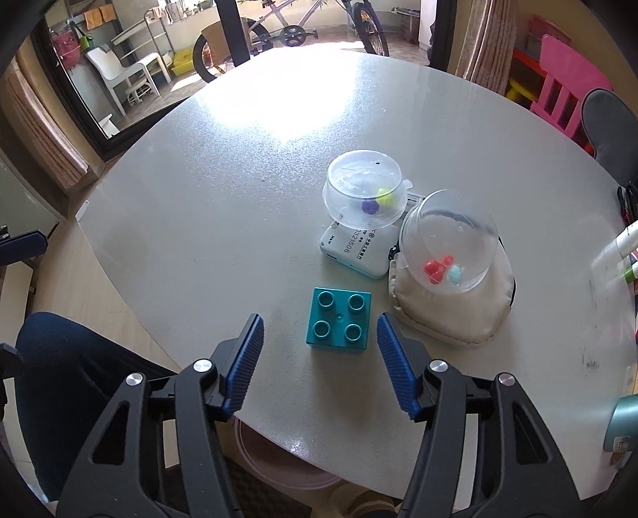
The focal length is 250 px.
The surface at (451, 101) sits 9.7 inches from the camera.
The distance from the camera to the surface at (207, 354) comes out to 5.5 inches.
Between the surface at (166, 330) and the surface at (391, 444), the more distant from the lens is the surface at (166, 330).
